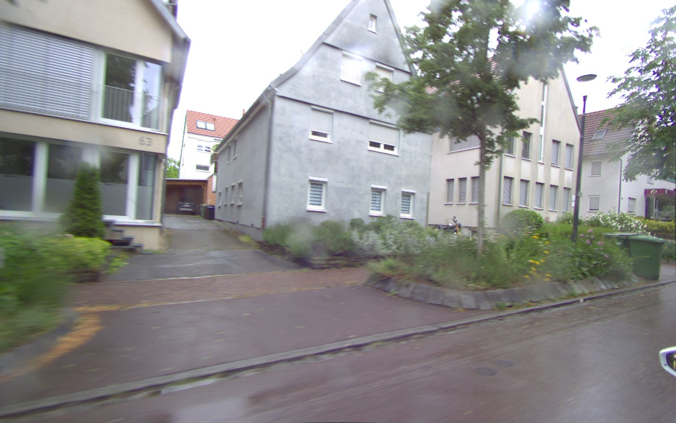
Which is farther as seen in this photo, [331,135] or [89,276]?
[331,135]

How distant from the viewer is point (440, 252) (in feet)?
22.7

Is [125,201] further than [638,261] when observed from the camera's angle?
Yes

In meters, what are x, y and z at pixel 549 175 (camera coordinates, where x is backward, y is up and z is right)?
(-22.11, 2.38, 13.33)

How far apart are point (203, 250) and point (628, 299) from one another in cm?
1198

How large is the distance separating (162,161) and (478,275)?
490 inches

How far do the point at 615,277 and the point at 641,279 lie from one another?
1.07 meters

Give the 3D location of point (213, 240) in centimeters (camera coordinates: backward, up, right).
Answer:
(-1292, -95, -475)

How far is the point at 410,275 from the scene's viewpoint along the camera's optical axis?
6.24 meters

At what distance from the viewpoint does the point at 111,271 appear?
706 cm

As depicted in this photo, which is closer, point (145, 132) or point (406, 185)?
point (145, 132)

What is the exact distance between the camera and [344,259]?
363 inches

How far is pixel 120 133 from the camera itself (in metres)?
10.2

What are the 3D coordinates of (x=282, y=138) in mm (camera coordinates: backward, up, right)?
(-12689, 2650, -2134)

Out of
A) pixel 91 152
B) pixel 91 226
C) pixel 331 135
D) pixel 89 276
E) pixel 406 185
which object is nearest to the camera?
pixel 89 276

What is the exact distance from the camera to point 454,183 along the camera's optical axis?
21946 mm

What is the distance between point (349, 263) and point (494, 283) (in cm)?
395

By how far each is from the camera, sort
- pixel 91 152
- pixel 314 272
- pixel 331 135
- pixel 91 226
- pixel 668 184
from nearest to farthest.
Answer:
pixel 314 272 → pixel 91 226 → pixel 91 152 → pixel 331 135 → pixel 668 184

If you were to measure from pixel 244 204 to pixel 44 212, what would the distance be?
7350mm

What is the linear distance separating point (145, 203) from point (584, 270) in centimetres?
1198

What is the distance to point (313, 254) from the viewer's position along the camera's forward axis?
29.6 feet

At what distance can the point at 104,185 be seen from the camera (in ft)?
33.5

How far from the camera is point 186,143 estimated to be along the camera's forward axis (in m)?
39.7
